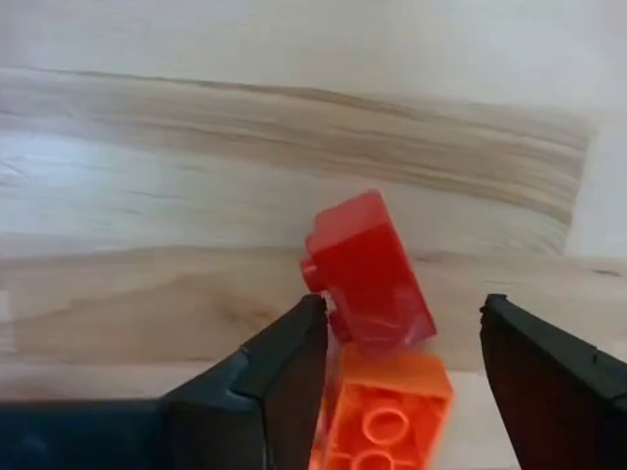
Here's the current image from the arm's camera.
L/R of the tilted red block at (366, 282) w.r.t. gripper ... Left.
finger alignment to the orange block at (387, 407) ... Left 0 cm, down 3 cm.
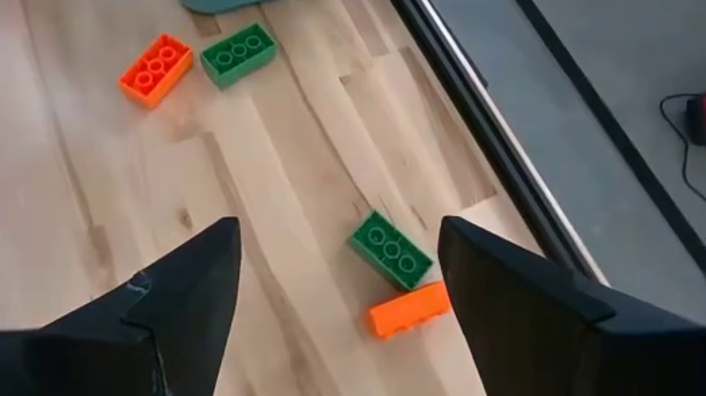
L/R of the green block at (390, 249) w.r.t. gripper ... Right.
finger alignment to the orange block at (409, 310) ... Right 6 cm, down 16 cm.
